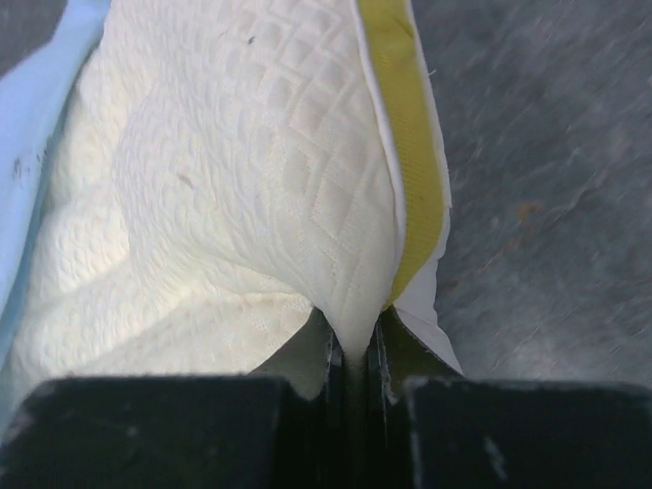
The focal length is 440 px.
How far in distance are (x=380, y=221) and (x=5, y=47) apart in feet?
1.934

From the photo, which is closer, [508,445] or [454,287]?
[508,445]

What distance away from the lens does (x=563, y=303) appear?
10.97 inches

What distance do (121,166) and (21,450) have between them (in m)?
0.232

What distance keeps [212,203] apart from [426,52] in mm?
252

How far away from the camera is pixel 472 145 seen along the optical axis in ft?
1.044

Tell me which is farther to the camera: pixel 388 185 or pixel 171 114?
pixel 171 114

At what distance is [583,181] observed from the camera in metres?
0.287

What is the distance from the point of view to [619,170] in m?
0.280

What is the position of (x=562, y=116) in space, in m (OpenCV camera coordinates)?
(0.169, -0.091, 0.299)

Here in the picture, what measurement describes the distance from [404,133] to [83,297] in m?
0.237

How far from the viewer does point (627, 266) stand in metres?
0.269

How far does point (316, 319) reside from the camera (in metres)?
0.110

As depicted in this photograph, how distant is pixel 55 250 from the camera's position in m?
0.290

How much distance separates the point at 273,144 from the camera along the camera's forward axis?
0.418ft

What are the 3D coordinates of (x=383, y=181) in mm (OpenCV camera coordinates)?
(15, -16, 114)

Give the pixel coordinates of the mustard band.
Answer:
(410,133)

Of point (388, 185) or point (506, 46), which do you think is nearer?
point (388, 185)
